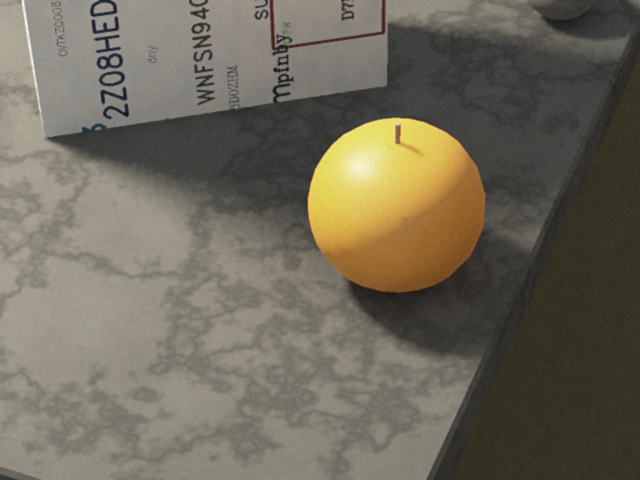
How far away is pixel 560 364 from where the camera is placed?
172.9cm

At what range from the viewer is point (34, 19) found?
812 millimetres

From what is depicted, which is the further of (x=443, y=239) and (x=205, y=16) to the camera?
(x=205, y=16)

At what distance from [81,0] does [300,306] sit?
171 mm

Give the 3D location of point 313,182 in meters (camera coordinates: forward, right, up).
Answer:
(0.758, -0.003, 0.024)

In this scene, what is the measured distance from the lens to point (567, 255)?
1.84 m

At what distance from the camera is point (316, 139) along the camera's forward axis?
85.4 centimetres

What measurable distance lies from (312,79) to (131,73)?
3.45 inches

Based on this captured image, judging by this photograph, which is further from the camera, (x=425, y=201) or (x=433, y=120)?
(x=433, y=120)

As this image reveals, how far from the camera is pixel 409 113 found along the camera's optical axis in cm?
86.7

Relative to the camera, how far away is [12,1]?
0.94 metres

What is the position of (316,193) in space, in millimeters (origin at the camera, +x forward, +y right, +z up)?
(752, -1, 19)

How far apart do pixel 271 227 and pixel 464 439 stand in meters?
0.14

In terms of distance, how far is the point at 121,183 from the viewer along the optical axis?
2.732 feet

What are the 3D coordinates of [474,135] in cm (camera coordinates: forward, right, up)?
(85.4, 7.2, 4.9)

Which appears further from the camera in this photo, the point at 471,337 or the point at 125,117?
the point at 125,117

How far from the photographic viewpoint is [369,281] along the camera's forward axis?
29.59 inches

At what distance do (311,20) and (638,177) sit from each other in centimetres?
113.4

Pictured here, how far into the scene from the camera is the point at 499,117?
0.86 metres

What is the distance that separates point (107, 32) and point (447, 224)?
194 millimetres

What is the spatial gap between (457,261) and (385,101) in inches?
5.73
